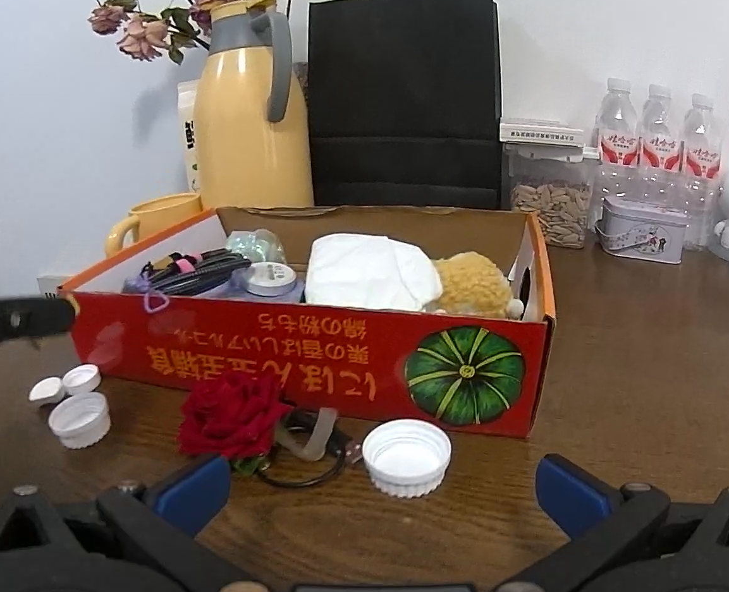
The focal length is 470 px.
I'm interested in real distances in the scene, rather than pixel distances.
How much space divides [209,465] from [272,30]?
458mm

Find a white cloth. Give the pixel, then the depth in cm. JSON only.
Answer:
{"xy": [371, 268], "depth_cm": 28.6}

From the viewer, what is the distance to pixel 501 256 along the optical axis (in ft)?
1.390

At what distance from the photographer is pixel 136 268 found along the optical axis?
373mm

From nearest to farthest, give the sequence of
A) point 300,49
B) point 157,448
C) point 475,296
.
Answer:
point 157,448 → point 475,296 → point 300,49

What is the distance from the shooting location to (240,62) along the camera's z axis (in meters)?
0.475

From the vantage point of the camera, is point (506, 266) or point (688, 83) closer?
point (506, 266)

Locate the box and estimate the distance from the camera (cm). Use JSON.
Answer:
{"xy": [319, 357], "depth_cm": 24.5}

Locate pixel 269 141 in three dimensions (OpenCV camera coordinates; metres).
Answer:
(-0.107, -0.175, 0.503)

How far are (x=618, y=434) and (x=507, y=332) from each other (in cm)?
9.9

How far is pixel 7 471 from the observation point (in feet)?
0.708

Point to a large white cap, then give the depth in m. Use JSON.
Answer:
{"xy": [410, 457], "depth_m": 0.205}

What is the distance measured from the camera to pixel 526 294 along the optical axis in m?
0.311

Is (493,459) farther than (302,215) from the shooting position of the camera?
No

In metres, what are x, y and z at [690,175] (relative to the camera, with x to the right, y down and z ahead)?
(0.437, -0.176, 0.512)

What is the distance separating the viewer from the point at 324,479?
208 millimetres

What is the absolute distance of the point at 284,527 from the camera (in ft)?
0.616

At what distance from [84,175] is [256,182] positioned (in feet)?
2.317

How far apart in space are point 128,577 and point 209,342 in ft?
0.721

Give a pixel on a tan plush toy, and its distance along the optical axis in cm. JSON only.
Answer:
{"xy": [471, 282], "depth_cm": 30.8}

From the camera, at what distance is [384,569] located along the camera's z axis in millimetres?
165
